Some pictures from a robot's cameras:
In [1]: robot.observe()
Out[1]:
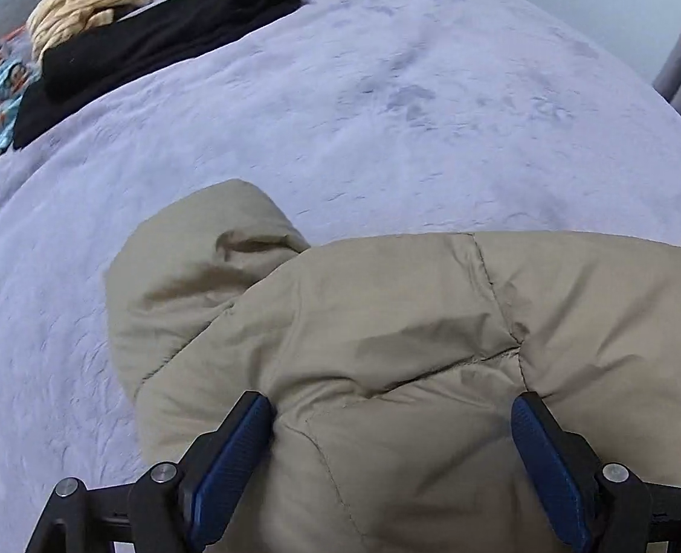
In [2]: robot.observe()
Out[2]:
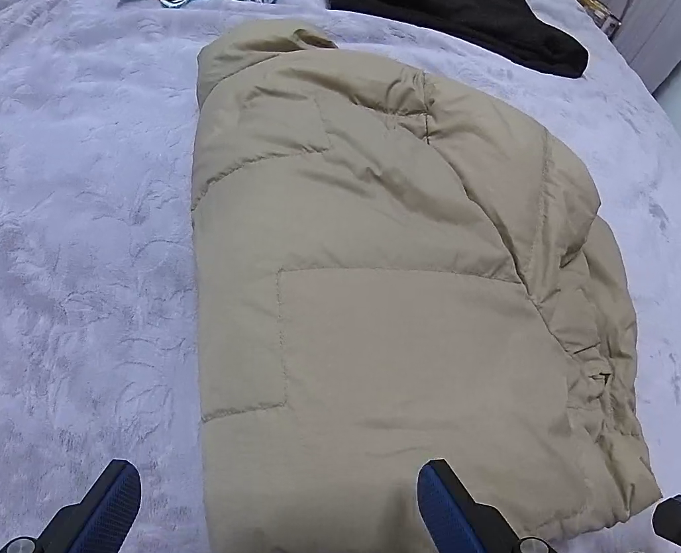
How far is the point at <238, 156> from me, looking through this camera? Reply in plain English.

The camera is 211 millimetres from the point at <238, 156>.

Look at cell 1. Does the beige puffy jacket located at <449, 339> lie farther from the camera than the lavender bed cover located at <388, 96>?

no

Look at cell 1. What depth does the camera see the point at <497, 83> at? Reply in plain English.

About 325 millimetres from the camera.

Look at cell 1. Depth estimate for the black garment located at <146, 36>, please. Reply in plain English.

Roughly 434 millimetres from the viewpoint.

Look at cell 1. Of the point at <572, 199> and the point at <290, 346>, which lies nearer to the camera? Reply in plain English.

The point at <290, 346> is the nearer one.

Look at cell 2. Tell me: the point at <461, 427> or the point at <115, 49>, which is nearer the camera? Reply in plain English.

Pretty sure it's the point at <461, 427>.

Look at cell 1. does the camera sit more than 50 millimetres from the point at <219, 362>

yes

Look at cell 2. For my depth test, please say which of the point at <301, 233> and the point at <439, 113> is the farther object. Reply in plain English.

That would be the point at <439, 113>.

